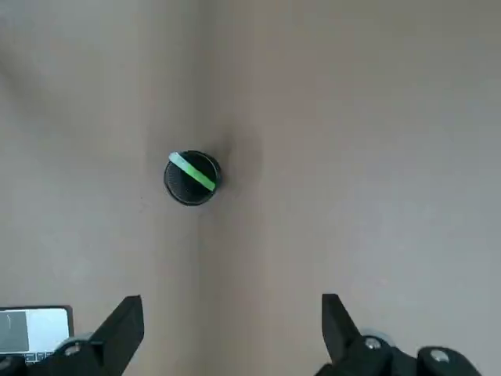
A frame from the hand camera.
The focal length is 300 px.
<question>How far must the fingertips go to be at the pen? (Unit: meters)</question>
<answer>0.370 m</answer>
